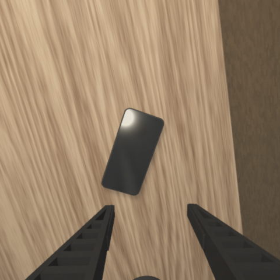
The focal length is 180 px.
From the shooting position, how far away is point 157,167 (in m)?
0.320

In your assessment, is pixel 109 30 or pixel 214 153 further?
pixel 214 153

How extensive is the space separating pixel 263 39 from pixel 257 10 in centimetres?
15.2

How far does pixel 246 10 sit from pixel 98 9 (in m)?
1.081

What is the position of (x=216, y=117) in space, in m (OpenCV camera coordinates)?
(0.130, -0.039, 0.312)

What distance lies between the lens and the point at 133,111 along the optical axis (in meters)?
0.289

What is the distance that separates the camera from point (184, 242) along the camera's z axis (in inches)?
13.91

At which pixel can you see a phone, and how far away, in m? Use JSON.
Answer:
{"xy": [132, 151], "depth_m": 0.301}

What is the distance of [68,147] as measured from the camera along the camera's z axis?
29.9 cm

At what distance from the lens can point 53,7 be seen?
0.259m

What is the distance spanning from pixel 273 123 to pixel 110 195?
1198 millimetres

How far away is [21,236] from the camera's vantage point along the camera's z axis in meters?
0.320

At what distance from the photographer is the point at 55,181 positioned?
0.307 metres

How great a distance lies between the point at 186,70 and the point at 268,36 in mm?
1072

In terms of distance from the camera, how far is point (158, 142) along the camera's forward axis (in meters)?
0.311

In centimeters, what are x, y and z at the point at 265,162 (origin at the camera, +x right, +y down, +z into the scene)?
(79.5, 14.4, 116.9)
